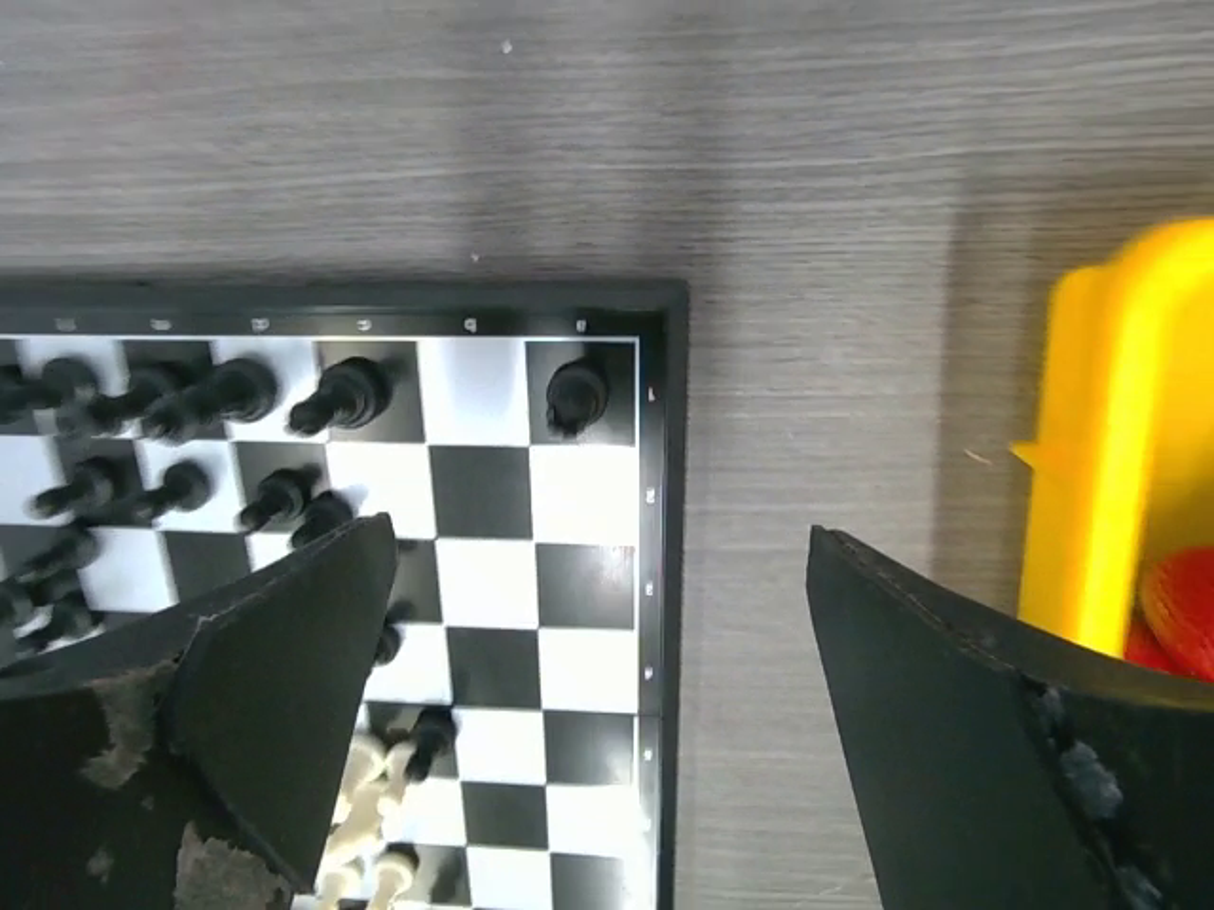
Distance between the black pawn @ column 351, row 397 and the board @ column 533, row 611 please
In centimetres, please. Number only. 8.8
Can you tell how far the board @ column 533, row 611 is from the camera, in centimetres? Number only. 24.1
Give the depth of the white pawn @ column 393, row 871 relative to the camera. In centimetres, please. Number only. 27.7
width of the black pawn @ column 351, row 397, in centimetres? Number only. 1.7
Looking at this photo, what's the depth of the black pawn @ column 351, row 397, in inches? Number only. 8.3
